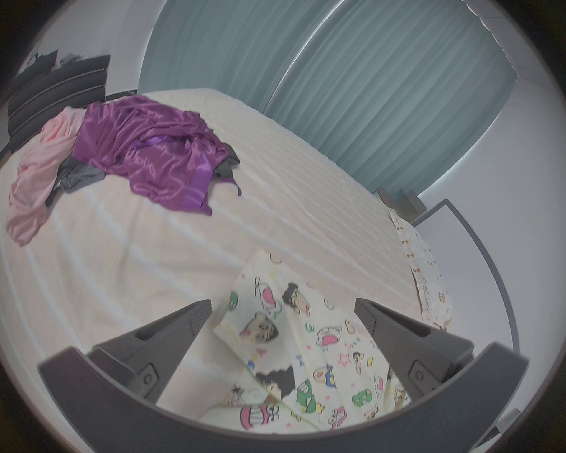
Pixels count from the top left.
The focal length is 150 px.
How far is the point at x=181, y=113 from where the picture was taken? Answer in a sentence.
Along the camera's viewing axis, the point at x=181, y=113 is 22.8 centimeters out.
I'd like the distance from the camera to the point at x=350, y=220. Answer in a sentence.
Along the camera's viewing axis, the point at x=350, y=220 is 54.5 centimeters out.
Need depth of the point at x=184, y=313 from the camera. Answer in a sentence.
The range from the camera to the point at x=184, y=313 is 6.5 centimeters.
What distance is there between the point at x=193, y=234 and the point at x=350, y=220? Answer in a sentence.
Between the point at x=193, y=234 and the point at x=350, y=220, the distance is 51.3 centimeters.
